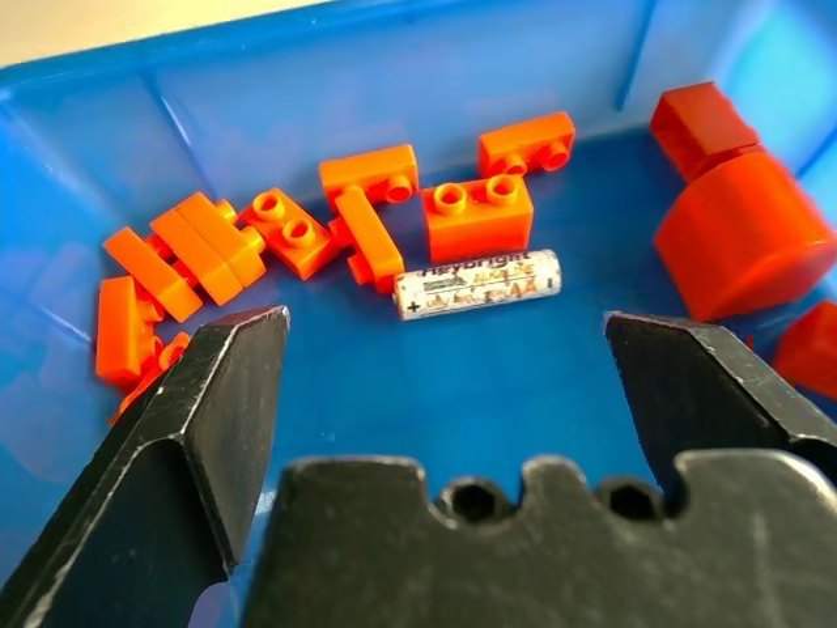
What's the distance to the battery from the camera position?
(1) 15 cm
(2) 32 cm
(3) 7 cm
(1) 15 cm

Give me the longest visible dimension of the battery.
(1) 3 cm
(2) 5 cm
(2) 5 cm

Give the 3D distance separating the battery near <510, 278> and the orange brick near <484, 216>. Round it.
2 cm.

